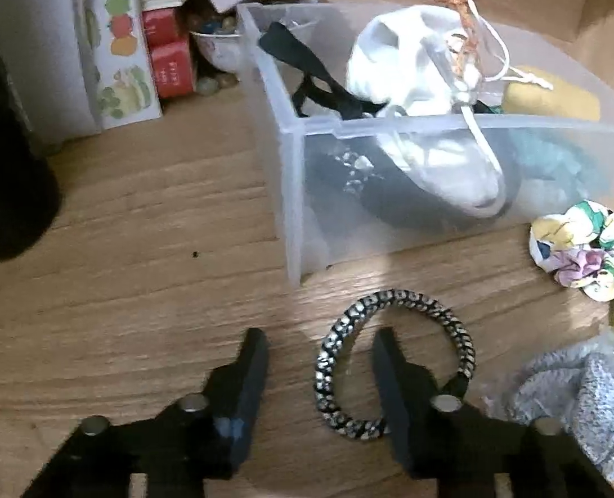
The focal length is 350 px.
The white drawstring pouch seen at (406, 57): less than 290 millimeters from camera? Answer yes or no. Yes.
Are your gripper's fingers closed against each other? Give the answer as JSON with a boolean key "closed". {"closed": false}
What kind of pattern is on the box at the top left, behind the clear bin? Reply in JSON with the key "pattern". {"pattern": "fruit and vegetable pictures"}
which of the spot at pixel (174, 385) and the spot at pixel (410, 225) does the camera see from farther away The spot at pixel (410, 225).
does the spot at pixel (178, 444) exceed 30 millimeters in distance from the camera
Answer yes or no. Yes.
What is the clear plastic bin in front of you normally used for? storing small items
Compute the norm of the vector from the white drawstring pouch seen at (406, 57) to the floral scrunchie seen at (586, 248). Roughly 134 millimeters.
